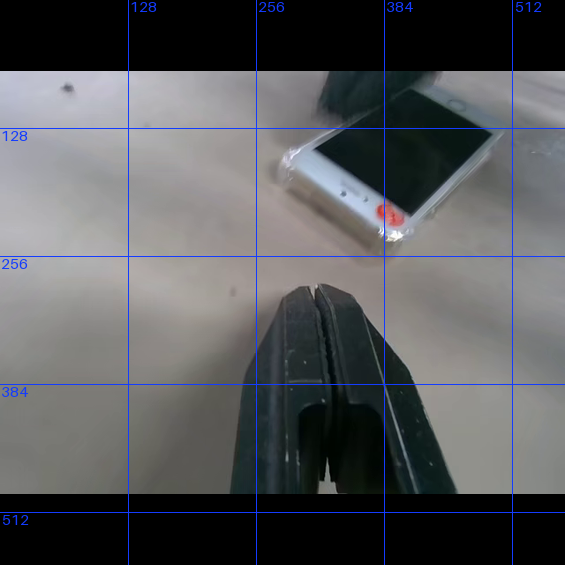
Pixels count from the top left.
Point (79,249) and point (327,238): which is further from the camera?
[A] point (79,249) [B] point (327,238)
[B]
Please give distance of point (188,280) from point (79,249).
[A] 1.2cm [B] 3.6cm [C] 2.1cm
[B]
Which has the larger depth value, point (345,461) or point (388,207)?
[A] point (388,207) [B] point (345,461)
[A]
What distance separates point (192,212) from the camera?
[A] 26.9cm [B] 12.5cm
[B]
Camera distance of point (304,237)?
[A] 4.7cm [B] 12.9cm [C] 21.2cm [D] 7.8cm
[B]
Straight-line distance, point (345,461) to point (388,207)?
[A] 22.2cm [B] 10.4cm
[B]
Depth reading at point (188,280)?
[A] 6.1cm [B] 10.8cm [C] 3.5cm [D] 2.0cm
[B]
